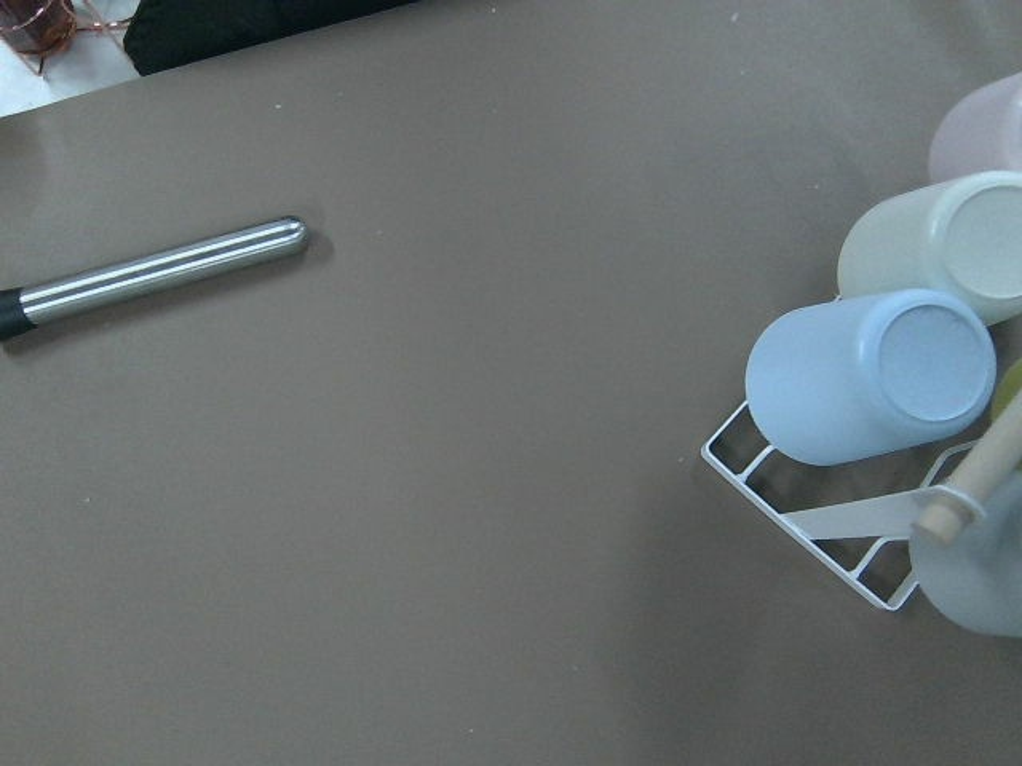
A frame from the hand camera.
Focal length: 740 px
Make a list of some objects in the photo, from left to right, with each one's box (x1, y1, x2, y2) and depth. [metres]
silver metal tube: [19, 217, 308, 326], 0.449 m
white cup rack: [701, 402, 974, 611], 0.323 m
blue plastic cup: [746, 289, 996, 466], 0.274 m
pink cup: [929, 73, 1022, 184], 0.335 m

